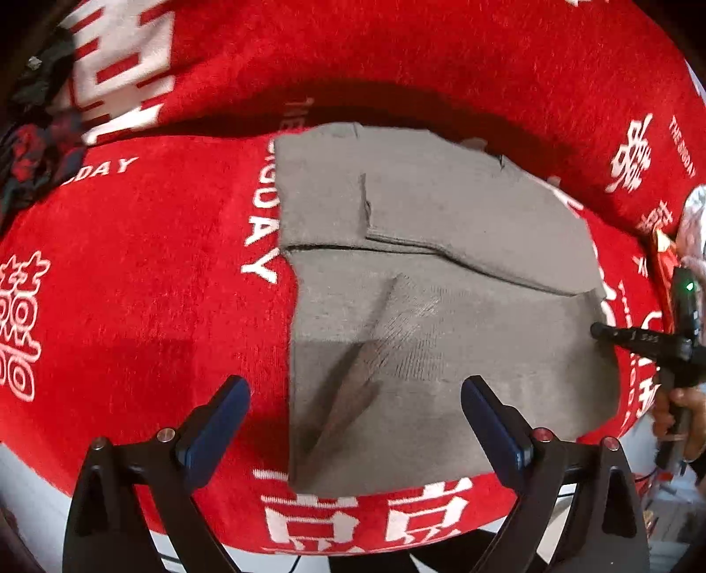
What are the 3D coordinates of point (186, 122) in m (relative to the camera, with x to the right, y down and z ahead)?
(-0.208, -0.220, 0.235)

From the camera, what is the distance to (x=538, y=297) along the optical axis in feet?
0.829

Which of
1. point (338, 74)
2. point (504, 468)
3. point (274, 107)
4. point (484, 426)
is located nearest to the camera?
point (504, 468)

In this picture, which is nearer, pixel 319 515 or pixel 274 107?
pixel 319 515

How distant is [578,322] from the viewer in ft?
0.831

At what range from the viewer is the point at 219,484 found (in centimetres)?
16.6

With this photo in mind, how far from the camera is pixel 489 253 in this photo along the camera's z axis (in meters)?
0.241

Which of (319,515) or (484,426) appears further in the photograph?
(319,515)

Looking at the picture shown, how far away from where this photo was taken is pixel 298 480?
0.546 feet

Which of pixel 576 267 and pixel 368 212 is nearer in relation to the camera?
pixel 368 212

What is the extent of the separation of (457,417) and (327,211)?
0.651 feet

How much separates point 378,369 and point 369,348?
0.017m

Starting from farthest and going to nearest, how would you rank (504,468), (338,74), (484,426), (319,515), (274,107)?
1. (274,107)
2. (338,74)
3. (319,515)
4. (484,426)
5. (504,468)

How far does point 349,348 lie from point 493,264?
161 mm

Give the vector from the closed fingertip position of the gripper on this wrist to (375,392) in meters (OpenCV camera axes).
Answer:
(0.015, 0.032, 0.059)

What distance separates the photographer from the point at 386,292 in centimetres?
21.4

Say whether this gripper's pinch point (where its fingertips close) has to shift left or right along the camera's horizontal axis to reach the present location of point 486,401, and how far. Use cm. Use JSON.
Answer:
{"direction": "right", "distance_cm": 5.0}

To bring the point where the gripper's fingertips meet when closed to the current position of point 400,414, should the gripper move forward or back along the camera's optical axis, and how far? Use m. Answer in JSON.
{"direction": "forward", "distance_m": 0.056}

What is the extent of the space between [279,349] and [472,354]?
0.159 m

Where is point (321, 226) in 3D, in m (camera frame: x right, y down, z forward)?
(-0.027, -0.060, 0.212)

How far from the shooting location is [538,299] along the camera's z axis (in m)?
0.252

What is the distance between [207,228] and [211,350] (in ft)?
0.395

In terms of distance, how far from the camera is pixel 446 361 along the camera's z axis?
0.683ft

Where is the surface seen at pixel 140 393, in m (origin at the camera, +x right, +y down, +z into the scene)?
(-0.180, 0.078, 0.167)

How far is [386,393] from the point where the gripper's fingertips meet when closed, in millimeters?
72

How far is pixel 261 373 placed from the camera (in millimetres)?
194

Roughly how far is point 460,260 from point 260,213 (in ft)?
0.625
